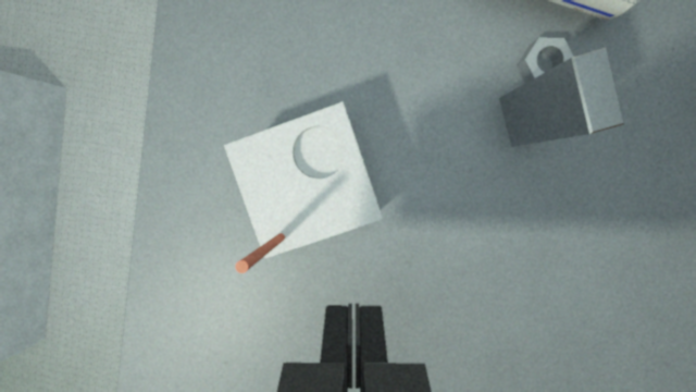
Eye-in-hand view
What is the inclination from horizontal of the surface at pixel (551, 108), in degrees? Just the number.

90

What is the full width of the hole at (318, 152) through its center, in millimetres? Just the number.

30

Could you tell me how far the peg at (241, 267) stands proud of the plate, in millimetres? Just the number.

61

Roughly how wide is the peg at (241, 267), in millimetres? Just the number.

5

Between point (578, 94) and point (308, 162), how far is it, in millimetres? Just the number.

134

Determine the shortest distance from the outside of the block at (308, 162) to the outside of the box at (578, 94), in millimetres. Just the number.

95

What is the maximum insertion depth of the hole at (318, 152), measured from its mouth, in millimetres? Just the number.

7

